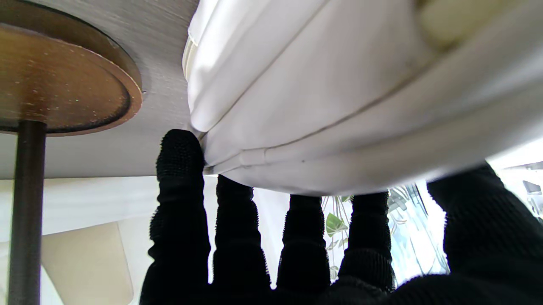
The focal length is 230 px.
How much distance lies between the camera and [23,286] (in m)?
0.14

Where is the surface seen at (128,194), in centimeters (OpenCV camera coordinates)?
(-24.5, 7.2, 38.0)

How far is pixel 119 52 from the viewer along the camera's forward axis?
12.0 cm

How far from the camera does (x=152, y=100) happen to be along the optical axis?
0.17 meters

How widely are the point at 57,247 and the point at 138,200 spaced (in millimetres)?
115

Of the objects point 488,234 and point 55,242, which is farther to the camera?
point 55,242

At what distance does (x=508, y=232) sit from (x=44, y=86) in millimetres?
202

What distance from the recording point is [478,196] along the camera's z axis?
60mm

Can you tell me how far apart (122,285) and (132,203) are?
0.12 metres

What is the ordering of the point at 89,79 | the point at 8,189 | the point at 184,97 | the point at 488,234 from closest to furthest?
the point at 488,234 → the point at 89,79 → the point at 184,97 → the point at 8,189

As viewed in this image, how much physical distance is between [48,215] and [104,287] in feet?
0.40

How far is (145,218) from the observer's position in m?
0.39

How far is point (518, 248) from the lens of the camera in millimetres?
51

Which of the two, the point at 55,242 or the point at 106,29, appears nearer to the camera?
the point at 106,29

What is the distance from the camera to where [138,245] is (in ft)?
1.19

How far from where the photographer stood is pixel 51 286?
0.887 ft

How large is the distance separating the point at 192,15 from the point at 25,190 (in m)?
0.16

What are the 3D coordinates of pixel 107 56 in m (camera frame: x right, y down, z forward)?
(-0.085, -0.047, 0.115)

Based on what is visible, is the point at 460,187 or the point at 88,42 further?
the point at 88,42

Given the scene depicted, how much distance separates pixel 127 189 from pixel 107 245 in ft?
0.28

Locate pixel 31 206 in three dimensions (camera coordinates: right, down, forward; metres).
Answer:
(-0.160, 0.036, 0.148)

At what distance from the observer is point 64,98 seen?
0.451ft

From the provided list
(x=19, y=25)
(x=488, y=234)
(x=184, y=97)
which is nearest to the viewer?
(x=488, y=234)
